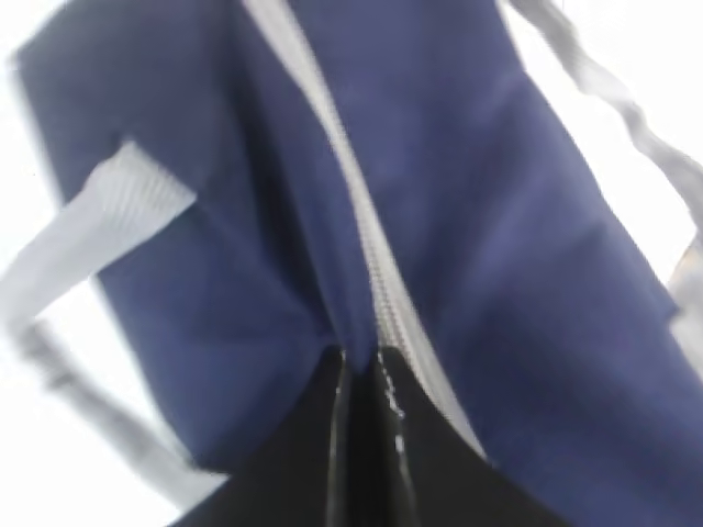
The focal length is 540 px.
> the depth at point 509,489?
6.9 cm.
> Say the depth of point 303,423.
8.5 cm.
> How far does point 400,393 lie from the point of view of this shot?
9.5 cm.
> Which has more distance from the camera: point 260,481 or point 389,378?
Point 389,378.
> Point 256,486 — depth?
6.9 cm.
